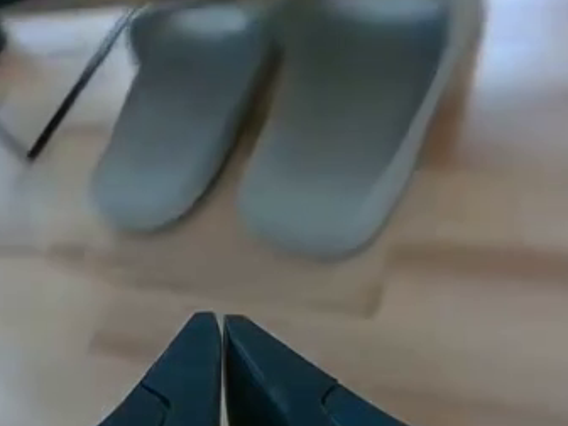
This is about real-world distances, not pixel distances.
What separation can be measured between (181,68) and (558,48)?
0.22m

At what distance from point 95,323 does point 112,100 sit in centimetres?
20.0

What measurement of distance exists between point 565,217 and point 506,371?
8.0 centimetres

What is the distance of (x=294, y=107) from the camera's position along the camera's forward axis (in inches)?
12.85

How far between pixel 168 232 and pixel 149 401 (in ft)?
0.91

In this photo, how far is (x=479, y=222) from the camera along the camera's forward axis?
0.940ft

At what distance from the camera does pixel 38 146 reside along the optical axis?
1.401ft

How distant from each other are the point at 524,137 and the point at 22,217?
12.78 inches

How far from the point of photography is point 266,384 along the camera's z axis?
76mm

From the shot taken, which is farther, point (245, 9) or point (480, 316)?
point (245, 9)

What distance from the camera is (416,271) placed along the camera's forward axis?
10.99 inches

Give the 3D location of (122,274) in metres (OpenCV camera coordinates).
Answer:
(-0.099, 0.038, 0.326)

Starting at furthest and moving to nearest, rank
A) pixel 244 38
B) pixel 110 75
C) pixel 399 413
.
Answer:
pixel 110 75
pixel 244 38
pixel 399 413

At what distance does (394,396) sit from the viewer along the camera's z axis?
24.7 centimetres

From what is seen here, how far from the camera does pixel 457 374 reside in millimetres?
246

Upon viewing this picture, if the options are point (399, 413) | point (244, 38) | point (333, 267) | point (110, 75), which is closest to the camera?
point (399, 413)

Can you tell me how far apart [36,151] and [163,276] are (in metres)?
0.19

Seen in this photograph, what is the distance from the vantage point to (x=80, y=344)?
11.96 inches

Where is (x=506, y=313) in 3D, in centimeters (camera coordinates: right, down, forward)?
(9.4, 4.4, 25.7)

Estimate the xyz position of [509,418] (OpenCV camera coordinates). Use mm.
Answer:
(88, 82, 232)

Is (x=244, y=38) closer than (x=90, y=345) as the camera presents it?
No

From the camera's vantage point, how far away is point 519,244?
0.900ft

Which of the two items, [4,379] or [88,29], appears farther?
[88,29]
